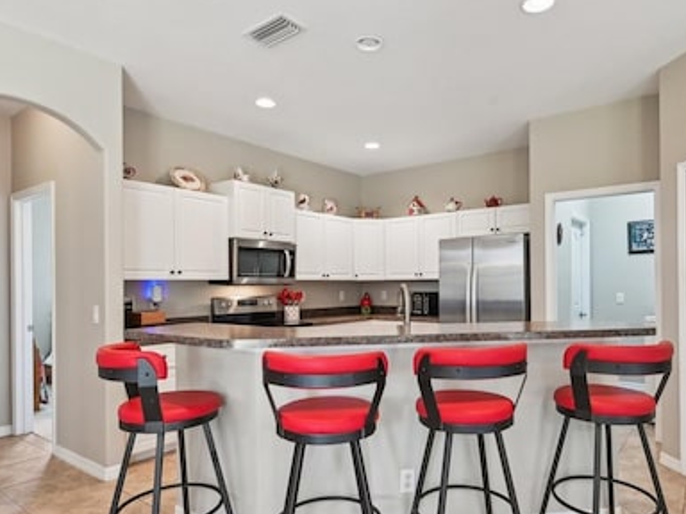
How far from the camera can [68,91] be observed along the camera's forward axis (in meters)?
3.28

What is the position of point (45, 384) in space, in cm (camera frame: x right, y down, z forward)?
(-332, 146, 572)

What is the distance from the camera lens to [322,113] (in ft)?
14.4

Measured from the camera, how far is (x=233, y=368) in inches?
93.1

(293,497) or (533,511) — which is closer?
(293,497)

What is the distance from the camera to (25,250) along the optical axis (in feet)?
15.2

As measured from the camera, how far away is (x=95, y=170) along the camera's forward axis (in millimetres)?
3576

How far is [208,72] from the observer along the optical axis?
12.0ft

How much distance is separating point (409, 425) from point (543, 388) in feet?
2.42

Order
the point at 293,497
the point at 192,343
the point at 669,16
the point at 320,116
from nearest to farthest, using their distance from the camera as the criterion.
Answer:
the point at 293,497
the point at 192,343
the point at 669,16
the point at 320,116

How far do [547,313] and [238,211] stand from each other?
3019 millimetres

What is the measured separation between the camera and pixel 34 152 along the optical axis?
4321 millimetres

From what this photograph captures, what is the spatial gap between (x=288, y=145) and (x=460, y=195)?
2095 mm

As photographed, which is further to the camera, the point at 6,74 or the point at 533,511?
the point at 6,74

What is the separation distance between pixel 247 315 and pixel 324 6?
10.0ft

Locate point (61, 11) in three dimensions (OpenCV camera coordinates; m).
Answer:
(-1.53, -1.34, 2.91)

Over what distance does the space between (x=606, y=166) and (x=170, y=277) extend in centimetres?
378

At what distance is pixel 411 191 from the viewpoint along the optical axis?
247 inches

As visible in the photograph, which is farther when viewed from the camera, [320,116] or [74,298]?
[320,116]

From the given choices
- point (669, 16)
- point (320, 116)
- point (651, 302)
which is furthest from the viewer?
point (651, 302)

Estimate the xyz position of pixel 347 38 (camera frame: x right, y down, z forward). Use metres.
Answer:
(0.04, -1.34, 3.09)

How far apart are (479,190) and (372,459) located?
4.05 meters

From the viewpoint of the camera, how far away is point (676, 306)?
10.4 ft
